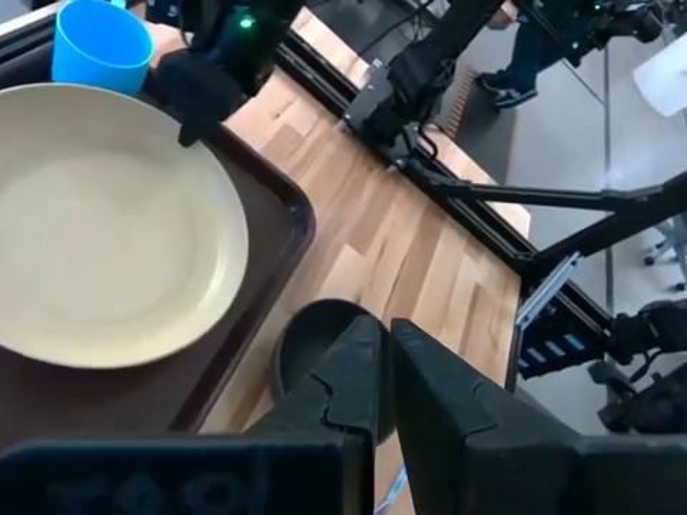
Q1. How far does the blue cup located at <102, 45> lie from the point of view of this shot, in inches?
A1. Approximately 19.5 inches.

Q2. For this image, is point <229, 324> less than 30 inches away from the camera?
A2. Yep.

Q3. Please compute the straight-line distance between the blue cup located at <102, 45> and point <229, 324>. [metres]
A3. Approximately 0.329 metres.

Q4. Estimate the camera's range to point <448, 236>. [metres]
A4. Approximately 0.769 metres.

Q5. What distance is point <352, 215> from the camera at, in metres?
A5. Approximately 0.665 metres.

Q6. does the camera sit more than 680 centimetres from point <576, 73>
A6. Nope.

